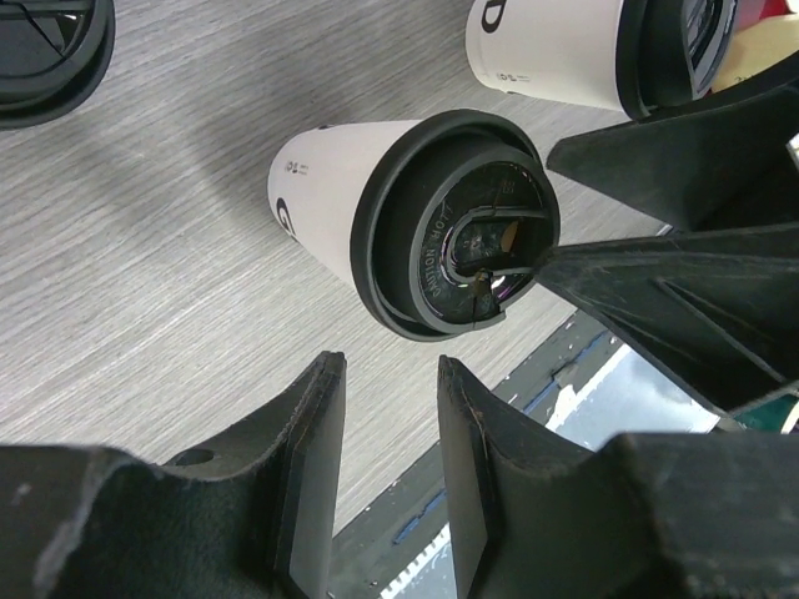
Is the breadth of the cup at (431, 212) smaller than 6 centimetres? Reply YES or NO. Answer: NO
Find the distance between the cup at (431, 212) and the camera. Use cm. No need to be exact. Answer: Around 16 centimetres.
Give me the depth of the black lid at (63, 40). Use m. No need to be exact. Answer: It's about 0.15 metres away.
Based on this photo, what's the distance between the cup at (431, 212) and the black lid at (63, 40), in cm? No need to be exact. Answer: 13 centimetres or so.
